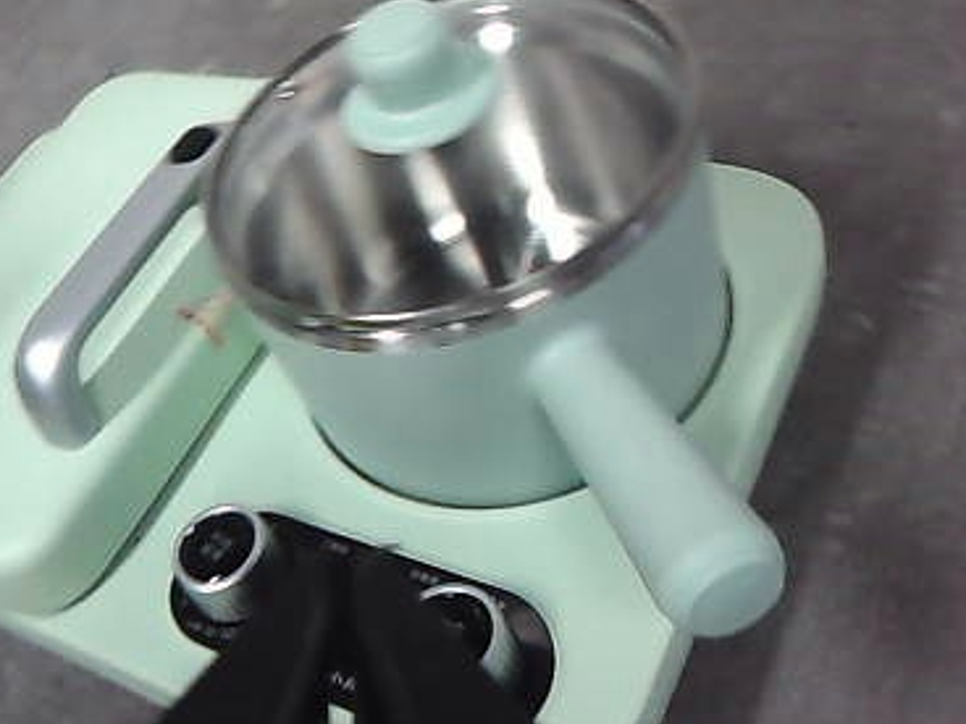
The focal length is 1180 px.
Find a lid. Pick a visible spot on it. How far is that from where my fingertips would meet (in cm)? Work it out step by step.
Where the fingertips would meet: at (345, 595), depth ≈ 12.3 cm
Lid: at (468, 150), depth ≈ 37.4 cm
Ahead = object depth − fingertip depth = 37.4 − 12.3 = 25.1 cm
Right of the fingertips ≈ 4.1 cm
Down from the fingertips ≈ -8.0 cm
Straight-line distance = √(ahead² + right² + down²) = √(25.1² + 4.1² + (-8.0)²) = 26.7 cm
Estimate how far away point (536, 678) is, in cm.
32.9
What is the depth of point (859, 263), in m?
0.46
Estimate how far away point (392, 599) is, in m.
0.11
